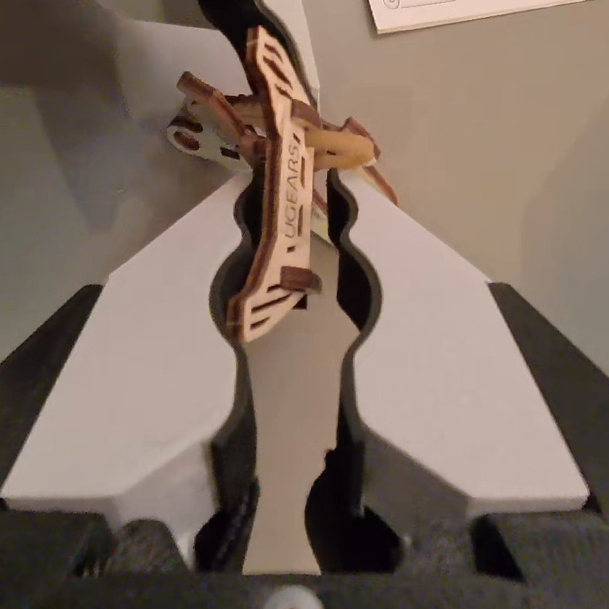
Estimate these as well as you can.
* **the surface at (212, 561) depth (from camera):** 7.4 inches.
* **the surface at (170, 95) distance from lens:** 6.5 inches.
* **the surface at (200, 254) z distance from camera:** 3.9 inches.
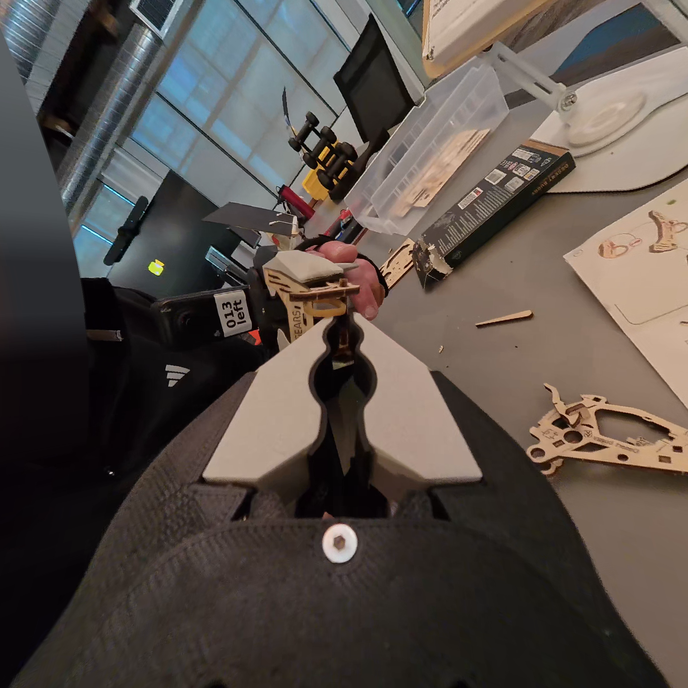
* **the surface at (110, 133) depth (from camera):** 137.6 inches.
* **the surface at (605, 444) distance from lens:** 6.6 inches.
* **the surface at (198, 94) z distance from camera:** 159.9 inches.
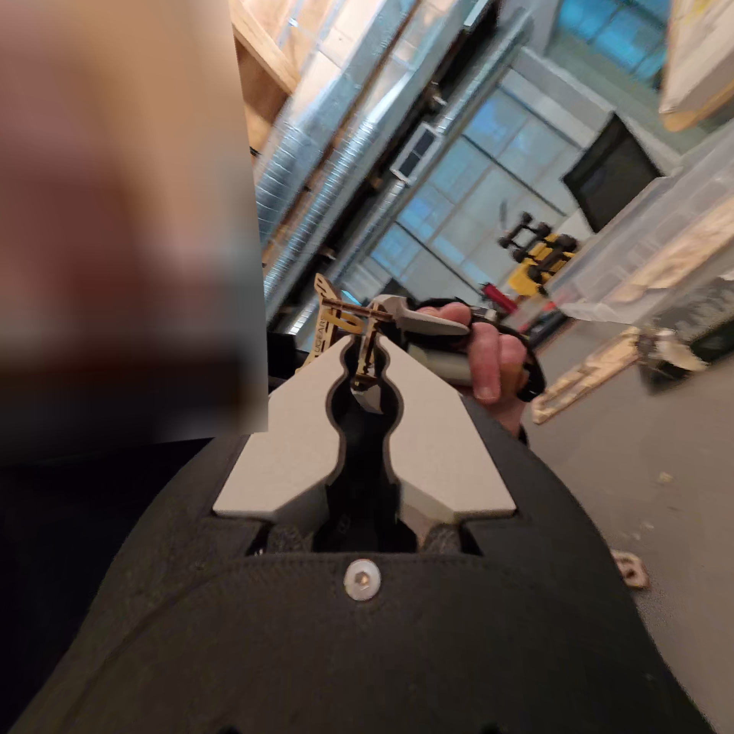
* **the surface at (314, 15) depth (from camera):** 101.8 inches.
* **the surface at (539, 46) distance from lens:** 151.6 inches.
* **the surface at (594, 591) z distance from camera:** 2.0 inches.
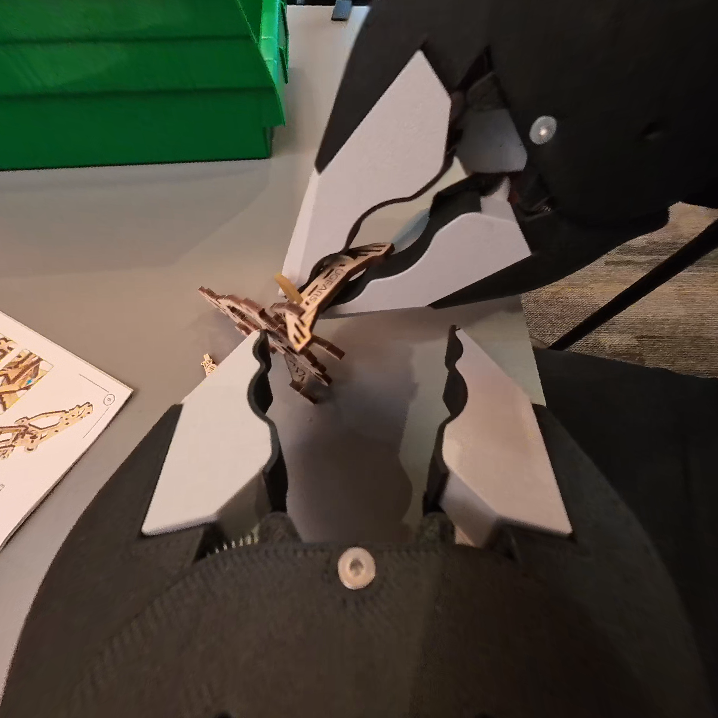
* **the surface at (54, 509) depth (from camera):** 5.7 inches.
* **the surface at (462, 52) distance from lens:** 2.8 inches.
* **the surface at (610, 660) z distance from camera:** 1.6 inches.
